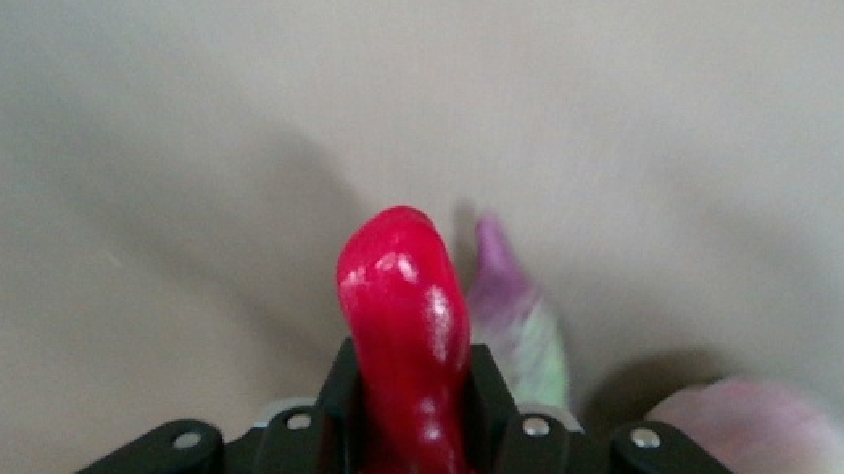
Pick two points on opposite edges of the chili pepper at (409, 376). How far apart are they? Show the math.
Real size ~ 2.2 cm
Edge pixels: (363, 381), (466, 372)
Apparent size = sqrt((466 - 363)**2 + (381 - 372)**2) = 103 px
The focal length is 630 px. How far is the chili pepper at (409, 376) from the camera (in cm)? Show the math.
Distance = focal length * real size / apparent size = 630 * 2.2 / 103 = 13.5 cm
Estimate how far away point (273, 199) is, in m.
0.21
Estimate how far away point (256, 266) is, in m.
0.21
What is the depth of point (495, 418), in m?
0.12
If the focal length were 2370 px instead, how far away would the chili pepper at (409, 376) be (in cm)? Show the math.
Distance = focal length * real size / apparent size = 2370 * 2.2 / 103 = 50.6 cm
